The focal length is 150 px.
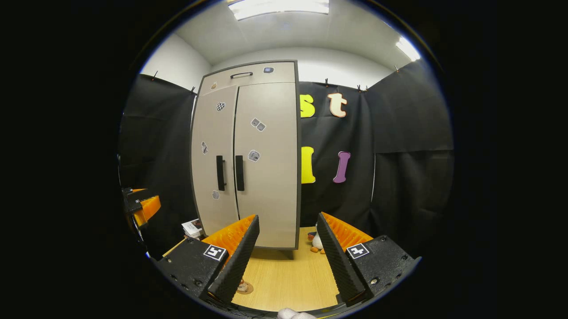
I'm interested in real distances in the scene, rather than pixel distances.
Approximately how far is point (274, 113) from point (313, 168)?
2.071 ft

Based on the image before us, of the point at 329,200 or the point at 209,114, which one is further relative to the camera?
the point at 329,200

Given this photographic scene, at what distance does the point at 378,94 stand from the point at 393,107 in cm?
25.3

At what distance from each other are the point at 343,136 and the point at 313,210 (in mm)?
723

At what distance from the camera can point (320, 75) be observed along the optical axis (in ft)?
3.666

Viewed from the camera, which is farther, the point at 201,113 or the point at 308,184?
the point at 308,184

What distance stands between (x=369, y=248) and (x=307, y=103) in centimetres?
115.0

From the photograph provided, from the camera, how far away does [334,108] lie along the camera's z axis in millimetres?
1054

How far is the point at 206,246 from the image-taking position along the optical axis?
6.8 cm

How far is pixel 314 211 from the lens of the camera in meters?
1.051

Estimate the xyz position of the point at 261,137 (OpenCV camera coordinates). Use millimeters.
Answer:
(-83, -101, 483)

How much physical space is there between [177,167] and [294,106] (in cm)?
118.8

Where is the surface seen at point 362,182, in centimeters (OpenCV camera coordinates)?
(69.2, 20.5, 110.2)

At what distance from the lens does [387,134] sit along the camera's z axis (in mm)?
952

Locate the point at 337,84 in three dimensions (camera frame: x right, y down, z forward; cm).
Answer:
(51.8, -86.7, 111.7)

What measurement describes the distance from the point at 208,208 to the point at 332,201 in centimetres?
91.6

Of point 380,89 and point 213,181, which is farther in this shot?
point 380,89

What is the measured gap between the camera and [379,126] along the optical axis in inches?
40.51

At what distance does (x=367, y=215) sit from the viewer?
1107mm

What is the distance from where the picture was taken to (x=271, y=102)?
48.4cm

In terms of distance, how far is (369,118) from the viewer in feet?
3.687
